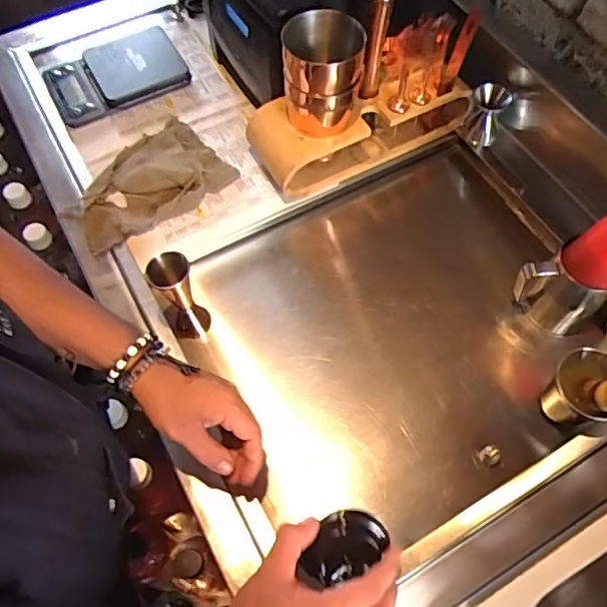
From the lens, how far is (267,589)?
1.455ft

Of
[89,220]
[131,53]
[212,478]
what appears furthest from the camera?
[131,53]

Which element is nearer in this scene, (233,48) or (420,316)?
(420,316)

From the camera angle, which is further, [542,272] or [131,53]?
[131,53]

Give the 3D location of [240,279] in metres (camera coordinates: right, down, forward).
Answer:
(-0.079, -0.030, 0.715)

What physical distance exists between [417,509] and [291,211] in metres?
0.392

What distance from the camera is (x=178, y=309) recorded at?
0.677m

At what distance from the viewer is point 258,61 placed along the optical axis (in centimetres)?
70.3

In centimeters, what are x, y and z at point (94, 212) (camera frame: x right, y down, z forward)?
(-26.8, -11.6, 72.6)

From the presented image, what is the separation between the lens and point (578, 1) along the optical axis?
2.156ft

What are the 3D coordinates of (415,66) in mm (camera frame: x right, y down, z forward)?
(146, -309, 738)

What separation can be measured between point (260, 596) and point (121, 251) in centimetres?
43.6

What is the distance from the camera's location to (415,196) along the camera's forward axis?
860 mm

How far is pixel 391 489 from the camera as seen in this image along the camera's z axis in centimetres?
59.3

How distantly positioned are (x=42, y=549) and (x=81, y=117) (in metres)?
0.634

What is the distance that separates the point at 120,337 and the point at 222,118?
424 millimetres

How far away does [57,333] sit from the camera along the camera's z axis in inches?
19.20

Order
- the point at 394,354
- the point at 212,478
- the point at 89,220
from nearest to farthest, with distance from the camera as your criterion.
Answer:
the point at 212,478
the point at 394,354
the point at 89,220

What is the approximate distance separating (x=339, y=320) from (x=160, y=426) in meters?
0.270

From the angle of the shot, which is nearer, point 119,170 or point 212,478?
point 212,478

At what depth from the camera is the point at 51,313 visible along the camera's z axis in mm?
484

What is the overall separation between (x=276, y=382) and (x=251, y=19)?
427mm

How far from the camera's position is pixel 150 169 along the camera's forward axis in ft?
2.454
